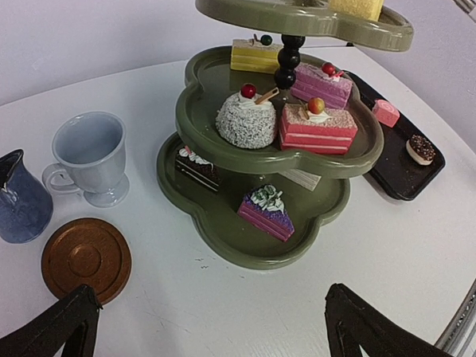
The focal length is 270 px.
> Assuming x increases rightward, does the dark-blue cup have a smaller x-coordinate than the image's centre pixel?
yes
> Which of left or right would make the claim 'the dark-blue cup isn't on the gripper's ___' a lie, judging by the camera view?
left
